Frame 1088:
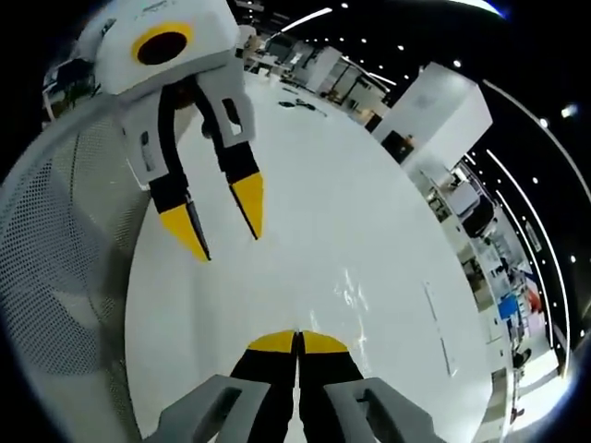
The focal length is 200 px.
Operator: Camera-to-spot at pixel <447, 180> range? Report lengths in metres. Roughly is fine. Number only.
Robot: 1.9
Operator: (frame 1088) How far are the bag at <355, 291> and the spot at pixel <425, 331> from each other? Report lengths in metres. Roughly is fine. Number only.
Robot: 0.2
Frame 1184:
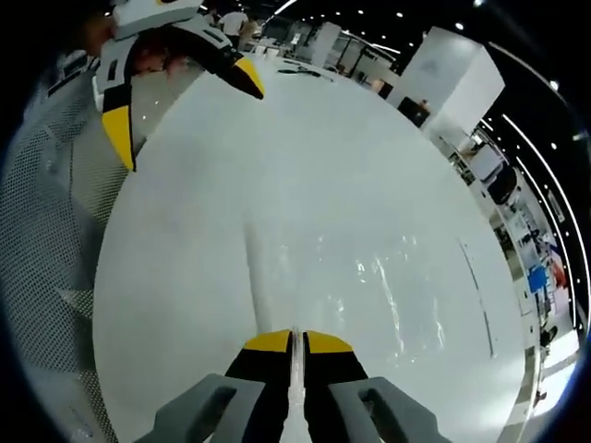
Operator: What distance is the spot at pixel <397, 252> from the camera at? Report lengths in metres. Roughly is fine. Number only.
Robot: 0.2
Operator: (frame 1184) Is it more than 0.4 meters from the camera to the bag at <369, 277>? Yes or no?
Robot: No
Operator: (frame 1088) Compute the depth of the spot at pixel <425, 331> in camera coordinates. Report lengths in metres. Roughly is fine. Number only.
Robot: 0.3
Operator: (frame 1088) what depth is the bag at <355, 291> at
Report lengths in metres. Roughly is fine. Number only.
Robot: 0.3
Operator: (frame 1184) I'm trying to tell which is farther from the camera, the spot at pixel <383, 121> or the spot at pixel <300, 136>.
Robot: spot at pixel <383, 121>
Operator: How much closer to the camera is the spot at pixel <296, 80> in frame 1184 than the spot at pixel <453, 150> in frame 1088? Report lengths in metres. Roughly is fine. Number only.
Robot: 1.4
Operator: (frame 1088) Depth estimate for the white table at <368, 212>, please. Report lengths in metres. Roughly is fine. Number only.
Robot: 0.5
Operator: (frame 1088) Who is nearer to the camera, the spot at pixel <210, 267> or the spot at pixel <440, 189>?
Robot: spot at pixel <210, 267>
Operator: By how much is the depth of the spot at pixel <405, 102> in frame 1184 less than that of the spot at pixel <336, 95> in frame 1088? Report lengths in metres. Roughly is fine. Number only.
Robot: 3.2
